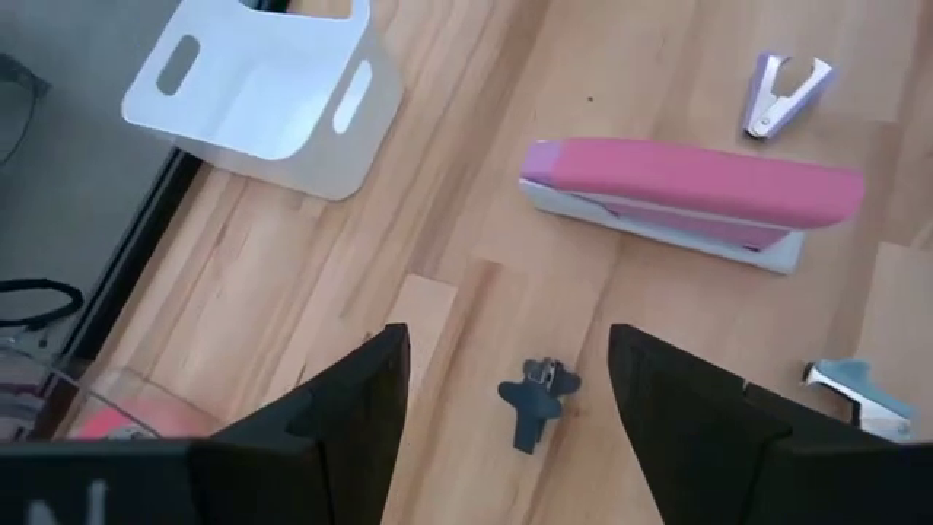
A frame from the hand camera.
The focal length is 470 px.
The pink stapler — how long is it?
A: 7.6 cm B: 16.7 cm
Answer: B
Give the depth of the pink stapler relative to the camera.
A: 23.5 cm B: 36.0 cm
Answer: A
